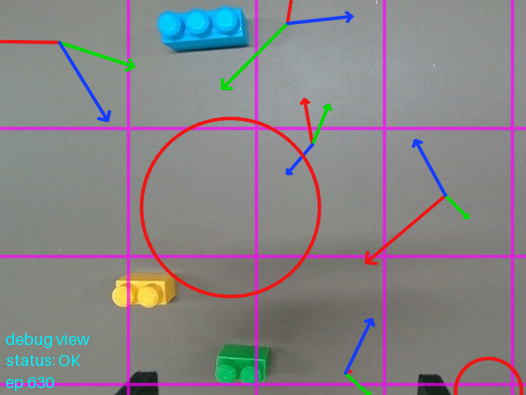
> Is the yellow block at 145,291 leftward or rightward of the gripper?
left
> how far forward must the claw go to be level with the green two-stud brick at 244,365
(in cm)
approx. 37.7 cm
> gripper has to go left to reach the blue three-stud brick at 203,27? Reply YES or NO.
YES
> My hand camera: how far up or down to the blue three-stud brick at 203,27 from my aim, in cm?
24.6 cm up
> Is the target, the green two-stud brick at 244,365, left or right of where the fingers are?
left
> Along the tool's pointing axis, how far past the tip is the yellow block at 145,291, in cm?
approx. 36.7 cm
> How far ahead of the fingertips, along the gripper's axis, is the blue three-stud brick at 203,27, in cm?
approx. 34.8 cm
